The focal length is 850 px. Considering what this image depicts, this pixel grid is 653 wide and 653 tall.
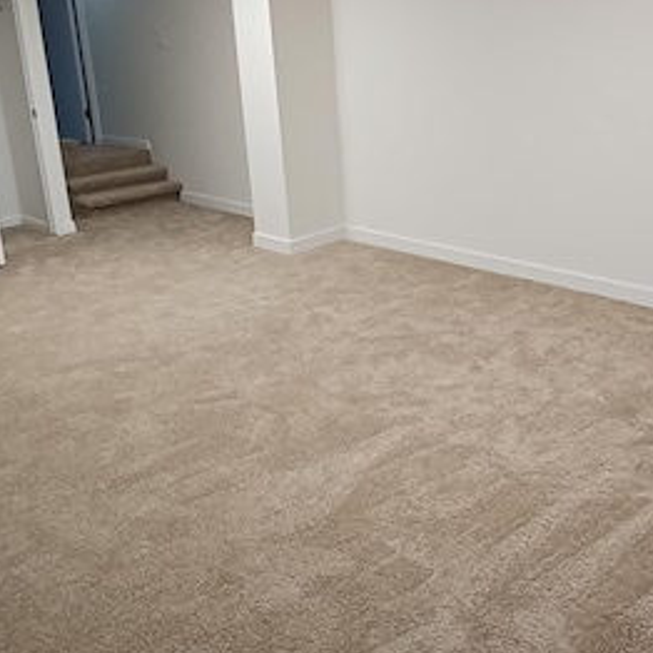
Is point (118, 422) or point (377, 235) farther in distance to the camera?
point (377, 235)

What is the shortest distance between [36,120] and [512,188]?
3864 millimetres

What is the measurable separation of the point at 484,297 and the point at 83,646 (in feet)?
9.57

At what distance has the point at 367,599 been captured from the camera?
7.83ft

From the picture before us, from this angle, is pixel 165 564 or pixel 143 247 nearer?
pixel 165 564

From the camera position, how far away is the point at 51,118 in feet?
21.7

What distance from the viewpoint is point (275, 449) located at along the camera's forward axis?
3243 millimetres

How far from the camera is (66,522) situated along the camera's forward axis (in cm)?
291

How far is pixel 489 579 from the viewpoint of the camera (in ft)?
7.90

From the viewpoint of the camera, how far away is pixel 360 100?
5.52 m

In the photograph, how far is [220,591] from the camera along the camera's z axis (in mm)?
2486

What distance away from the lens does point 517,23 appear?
4.39m

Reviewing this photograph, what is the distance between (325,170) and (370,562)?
3.68 m

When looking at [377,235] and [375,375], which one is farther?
[377,235]

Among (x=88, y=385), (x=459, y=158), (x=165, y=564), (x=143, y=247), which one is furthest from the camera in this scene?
(x=143, y=247)

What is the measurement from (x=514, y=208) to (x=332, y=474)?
2.36 metres

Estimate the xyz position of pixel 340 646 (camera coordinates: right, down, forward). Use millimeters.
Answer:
(42, 813, 2228)

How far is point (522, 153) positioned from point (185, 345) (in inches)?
82.7

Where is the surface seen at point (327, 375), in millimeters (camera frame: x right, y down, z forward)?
(15, 208, 3837)

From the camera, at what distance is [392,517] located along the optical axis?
275 cm

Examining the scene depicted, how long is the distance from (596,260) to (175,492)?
2593 mm

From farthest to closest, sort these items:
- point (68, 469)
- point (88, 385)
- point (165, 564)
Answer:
1. point (88, 385)
2. point (68, 469)
3. point (165, 564)

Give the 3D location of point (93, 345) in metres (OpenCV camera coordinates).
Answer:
(-1.19, 0.08, 4.45)
